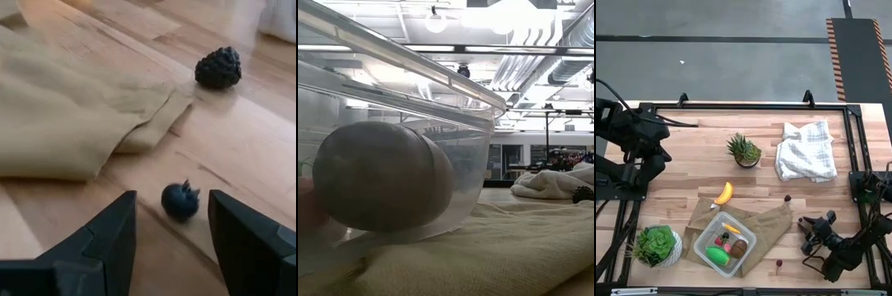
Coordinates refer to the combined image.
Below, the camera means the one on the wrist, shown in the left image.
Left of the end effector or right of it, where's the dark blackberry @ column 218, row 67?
Right.
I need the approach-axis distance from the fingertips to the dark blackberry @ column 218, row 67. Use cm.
7.1 cm.
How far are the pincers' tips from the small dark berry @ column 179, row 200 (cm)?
0.2 cm.
